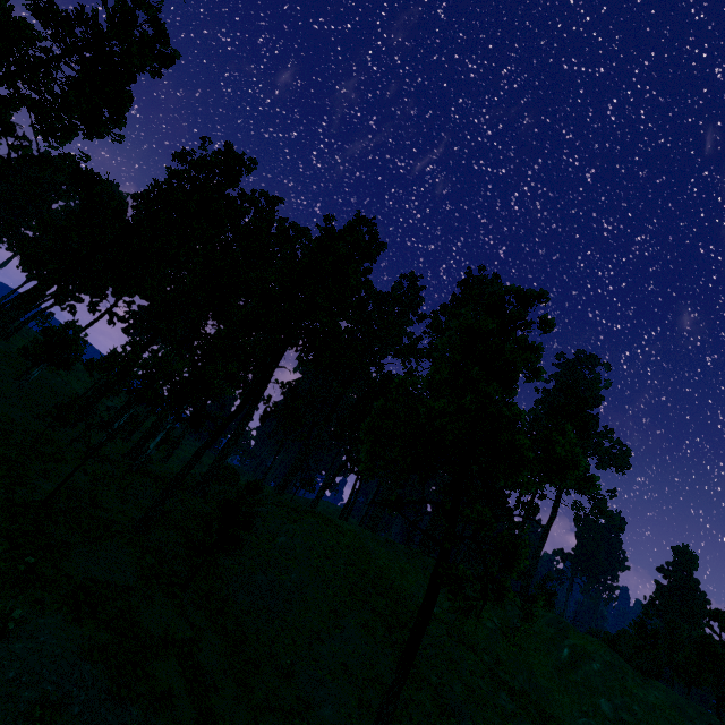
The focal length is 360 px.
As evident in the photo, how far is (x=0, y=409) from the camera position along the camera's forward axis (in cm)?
2888

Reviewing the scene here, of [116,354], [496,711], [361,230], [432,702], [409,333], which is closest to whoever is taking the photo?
[432,702]

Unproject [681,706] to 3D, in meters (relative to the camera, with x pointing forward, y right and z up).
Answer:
(29.56, 26.01, -28.04)

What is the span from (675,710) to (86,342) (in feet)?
296

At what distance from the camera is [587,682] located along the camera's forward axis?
2973 cm

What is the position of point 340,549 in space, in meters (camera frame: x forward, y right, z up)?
(30.67, -1.87, -15.86)

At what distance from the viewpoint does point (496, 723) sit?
72.2 ft

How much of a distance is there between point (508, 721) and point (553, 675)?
10891mm

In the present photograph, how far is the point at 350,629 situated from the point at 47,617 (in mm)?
18157

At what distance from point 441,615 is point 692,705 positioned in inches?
887

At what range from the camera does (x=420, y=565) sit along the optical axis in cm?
3725

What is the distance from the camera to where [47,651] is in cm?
973

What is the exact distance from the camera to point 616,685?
29.8 metres

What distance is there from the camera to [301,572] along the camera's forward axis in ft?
85.1

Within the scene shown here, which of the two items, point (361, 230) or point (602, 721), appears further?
point (361, 230)

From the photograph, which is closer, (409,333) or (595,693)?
(595,693)

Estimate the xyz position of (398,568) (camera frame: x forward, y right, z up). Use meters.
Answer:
(35.06, 3.45, -19.89)

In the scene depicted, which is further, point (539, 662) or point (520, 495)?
point (520, 495)

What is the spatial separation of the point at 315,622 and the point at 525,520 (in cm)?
3470

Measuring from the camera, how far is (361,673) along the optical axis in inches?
806

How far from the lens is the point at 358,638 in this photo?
2289cm

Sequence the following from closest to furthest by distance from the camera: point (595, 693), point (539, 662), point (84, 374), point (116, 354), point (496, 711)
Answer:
point (496, 711), point (595, 693), point (539, 662), point (116, 354), point (84, 374)

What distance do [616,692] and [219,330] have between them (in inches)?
1637
